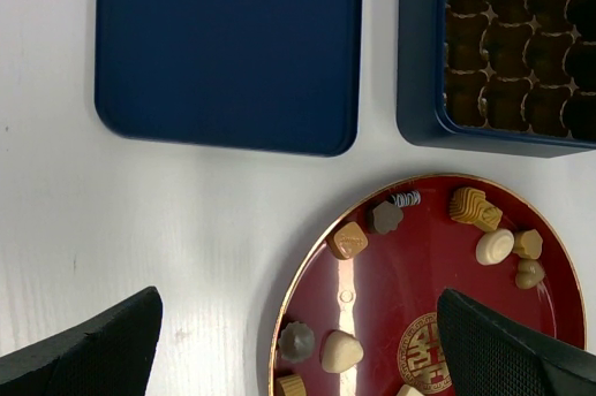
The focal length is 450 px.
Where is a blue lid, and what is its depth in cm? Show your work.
Pixel: (219, 56)
Edges: (95, 55), (357, 62)
Apparent size = sqrt((357 - 95)**2 + (62 - 55)**2) = 262 px
Real size ~ 19.1 cm
Distance from the camera = focal length * real size / apparent size = 450 * 19.1 / 262 = 32.8 cm
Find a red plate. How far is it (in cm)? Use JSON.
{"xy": [378, 296], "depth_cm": 36.8}
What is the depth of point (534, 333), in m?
0.10
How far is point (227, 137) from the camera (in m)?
0.33
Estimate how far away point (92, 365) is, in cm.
10.2
